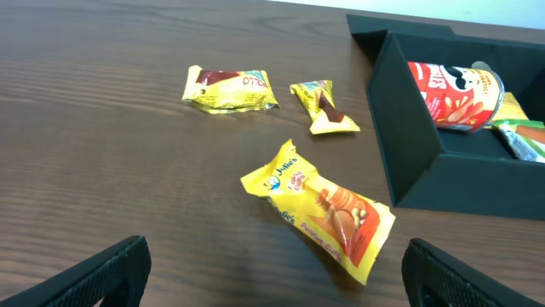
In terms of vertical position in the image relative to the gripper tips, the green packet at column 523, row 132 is further up.
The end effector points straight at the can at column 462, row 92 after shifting 18.7 centimetres right and 0.7 centimetres up.
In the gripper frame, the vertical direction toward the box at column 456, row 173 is down.
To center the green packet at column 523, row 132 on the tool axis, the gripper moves 26.7 centimetres right and 3.7 centimetres down.
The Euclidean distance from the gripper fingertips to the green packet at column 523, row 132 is 33.8 centimetres.
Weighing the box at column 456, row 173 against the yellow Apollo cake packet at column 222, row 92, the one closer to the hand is the box.
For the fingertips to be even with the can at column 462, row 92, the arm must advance 20.0 centimetres.
